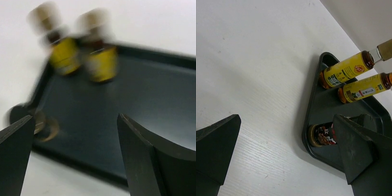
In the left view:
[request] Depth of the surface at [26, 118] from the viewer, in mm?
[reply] 130
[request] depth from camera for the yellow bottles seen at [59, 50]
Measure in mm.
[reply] 295
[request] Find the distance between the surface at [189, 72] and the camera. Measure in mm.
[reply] 347
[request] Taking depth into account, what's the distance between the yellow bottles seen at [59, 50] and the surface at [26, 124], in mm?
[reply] 195
